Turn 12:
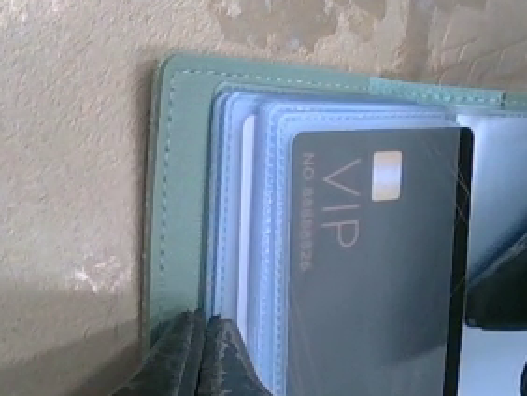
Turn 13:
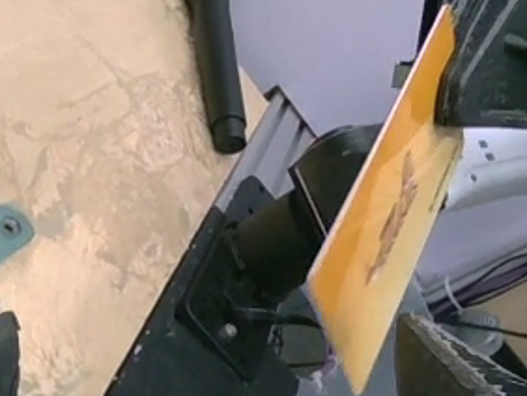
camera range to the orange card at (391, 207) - 17.1 cm
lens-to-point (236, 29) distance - 76.2 cm
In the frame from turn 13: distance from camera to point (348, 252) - 15.5 cm
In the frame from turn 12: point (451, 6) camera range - 20.9 cm
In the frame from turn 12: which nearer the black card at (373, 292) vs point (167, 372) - point (167, 372)
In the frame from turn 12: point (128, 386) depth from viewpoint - 10.3 cm
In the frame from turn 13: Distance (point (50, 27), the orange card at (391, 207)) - 39.1 cm
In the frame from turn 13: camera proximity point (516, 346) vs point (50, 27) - point (50, 27)
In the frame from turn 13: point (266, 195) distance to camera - 61.8 cm
